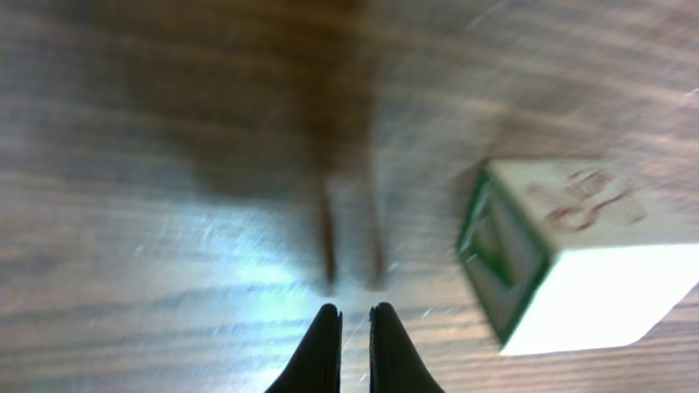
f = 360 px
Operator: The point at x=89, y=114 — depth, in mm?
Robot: It's 63 mm away.
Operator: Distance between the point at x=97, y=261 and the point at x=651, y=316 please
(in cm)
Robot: Close to 12.5 cm.
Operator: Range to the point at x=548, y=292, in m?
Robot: Approximately 0.066 m.
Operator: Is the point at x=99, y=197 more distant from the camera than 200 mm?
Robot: No
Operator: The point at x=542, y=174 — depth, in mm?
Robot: That's 76 mm.
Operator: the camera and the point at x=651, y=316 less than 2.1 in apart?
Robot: No
